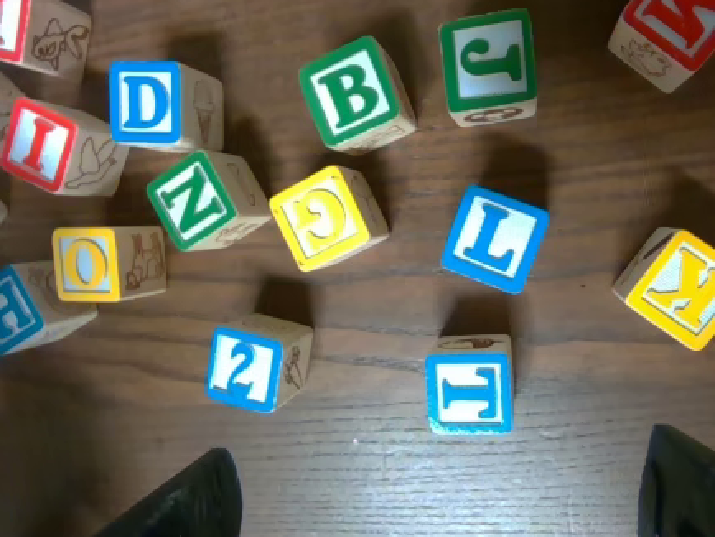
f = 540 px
**Question:** How far do the fingertips need to slide left or right to match up with the yellow cube at 327,214 in cm? A rough figure will do.
**Answer:** 4 centimetres to the left

**Question:** Does the direction the gripper faces take it within 4 centimetres of the blue-lettered cube at 500,228?
**Answer:** yes

**Question:** What is the forward (approach-axis) distance from the jaw tips to the yellow cube at 327,214 in cm? A rough figure will do.
**Answer:** around 11 centimetres

